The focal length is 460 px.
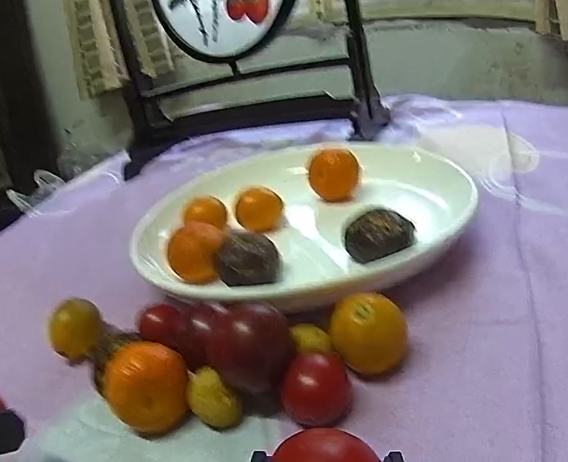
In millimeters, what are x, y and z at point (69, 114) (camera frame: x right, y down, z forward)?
(-822, -494, 1608)

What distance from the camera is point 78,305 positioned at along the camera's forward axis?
282 mm

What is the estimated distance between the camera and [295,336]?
21.6 centimetres

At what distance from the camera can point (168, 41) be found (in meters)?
1.272

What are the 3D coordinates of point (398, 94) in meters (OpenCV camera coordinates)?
(0.285, -0.370, 1.143)

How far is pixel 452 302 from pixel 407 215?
0.106 metres

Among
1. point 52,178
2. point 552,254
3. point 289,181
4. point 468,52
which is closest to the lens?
point 552,254

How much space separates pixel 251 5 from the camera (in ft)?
1.723

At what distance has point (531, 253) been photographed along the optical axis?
0.270m

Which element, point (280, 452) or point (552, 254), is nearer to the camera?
point (280, 452)

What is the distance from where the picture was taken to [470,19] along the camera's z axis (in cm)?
97.5

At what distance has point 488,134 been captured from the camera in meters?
0.468

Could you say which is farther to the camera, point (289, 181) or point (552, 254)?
point (289, 181)

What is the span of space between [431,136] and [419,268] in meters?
0.294

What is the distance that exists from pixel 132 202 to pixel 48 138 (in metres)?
1.381

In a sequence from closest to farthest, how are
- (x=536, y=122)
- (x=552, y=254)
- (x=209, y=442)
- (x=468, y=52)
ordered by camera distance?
(x=209, y=442) → (x=552, y=254) → (x=536, y=122) → (x=468, y=52)

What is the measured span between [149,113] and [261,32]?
24.4 cm

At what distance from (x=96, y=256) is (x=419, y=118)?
16.69 inches

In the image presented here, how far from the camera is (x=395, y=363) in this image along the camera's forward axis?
0.205 meters

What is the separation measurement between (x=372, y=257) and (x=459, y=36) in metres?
0.964

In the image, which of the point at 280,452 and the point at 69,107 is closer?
the point at 280,452

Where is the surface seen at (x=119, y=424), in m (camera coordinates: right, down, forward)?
(-0.091, 0.098, 0.218)

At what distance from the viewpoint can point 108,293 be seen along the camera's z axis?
34.9 centimetres
